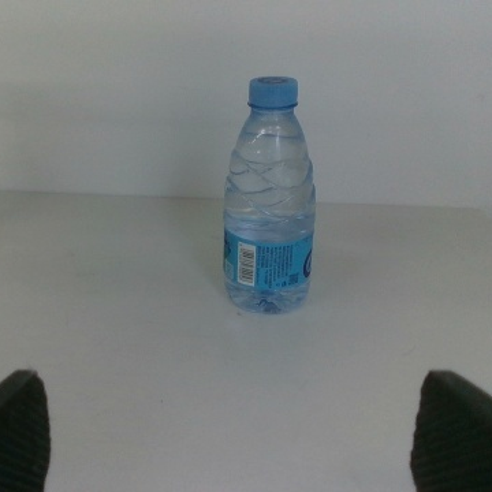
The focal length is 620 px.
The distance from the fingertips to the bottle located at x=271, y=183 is 30.0 cm.
